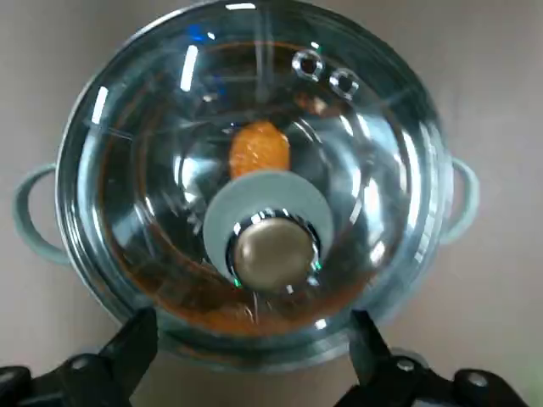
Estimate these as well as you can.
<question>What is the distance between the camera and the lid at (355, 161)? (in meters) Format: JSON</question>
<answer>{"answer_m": 0.257}</answer>
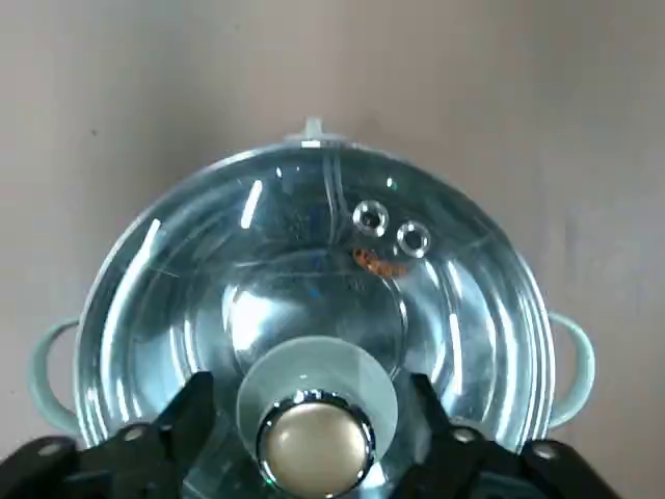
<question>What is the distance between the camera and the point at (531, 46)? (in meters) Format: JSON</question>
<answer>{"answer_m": 0.318}</answer>
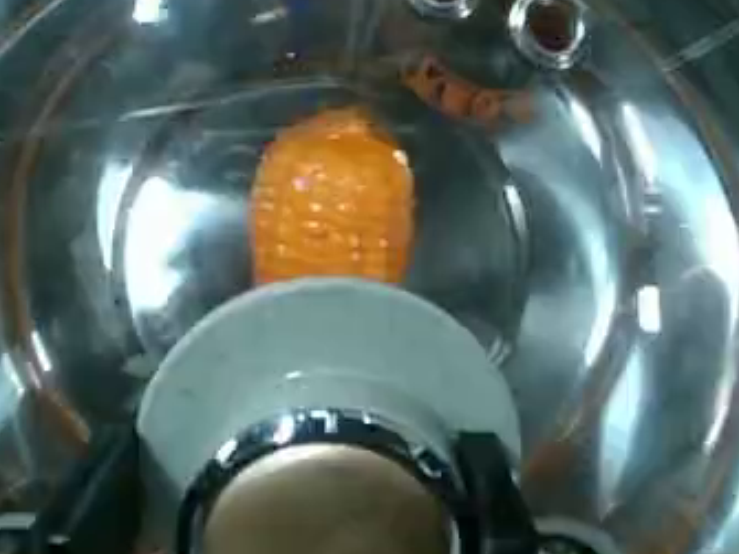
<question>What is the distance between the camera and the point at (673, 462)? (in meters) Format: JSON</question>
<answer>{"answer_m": 0.210}</answer>
